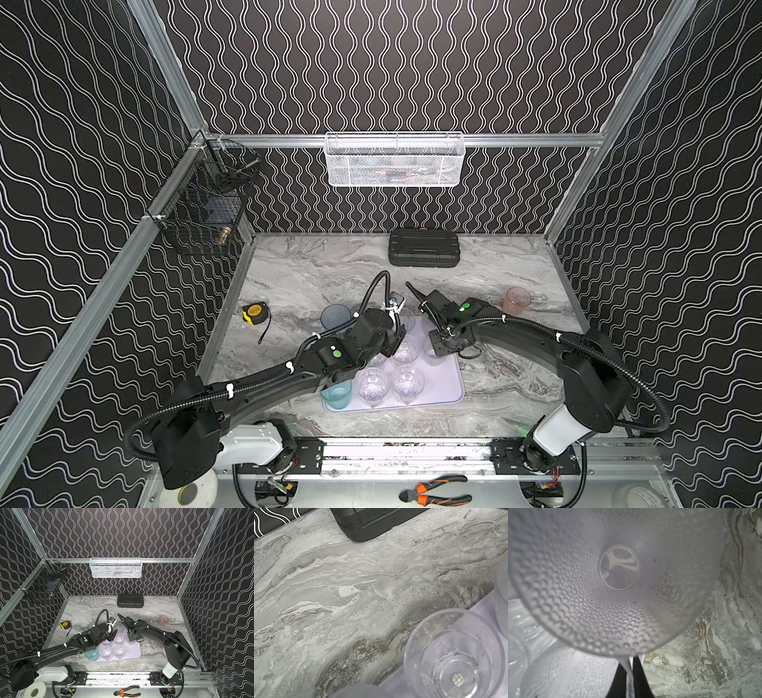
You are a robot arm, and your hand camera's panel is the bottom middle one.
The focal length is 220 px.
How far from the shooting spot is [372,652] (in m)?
0.307

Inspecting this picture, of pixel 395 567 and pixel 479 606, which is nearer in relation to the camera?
pixel 479 606

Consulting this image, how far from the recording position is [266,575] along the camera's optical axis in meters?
0.451

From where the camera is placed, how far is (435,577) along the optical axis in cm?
32.6

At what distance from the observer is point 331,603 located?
14.62 inches

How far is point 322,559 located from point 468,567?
0.251 meters

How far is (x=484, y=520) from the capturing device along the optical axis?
0.344m

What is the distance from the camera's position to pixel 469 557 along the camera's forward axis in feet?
1.050

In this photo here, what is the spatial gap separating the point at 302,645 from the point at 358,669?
0.310 feet

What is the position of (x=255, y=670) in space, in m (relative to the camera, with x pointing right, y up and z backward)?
(-0.156, -0.085, -0.358)

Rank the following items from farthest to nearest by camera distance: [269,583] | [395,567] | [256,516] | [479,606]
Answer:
[256,516]
[269,583]
[395,567]
[479,606]

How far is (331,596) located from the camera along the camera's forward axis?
1.241ft

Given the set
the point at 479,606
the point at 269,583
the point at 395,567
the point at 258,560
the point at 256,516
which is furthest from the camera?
the point at 256,516

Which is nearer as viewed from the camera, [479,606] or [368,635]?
[479,606]

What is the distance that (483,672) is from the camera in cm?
23.6

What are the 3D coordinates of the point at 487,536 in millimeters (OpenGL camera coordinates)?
(170, 102, -327)

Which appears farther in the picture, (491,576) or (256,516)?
(256,516)

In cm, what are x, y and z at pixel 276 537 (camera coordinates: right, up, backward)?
(-18.8, 11.8, -49.7)

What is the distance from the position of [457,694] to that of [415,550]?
22.1cm

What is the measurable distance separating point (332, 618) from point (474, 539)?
0.244 meters

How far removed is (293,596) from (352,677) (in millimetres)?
173

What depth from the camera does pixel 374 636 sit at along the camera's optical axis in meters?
0.317

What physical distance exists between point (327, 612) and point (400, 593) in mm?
111
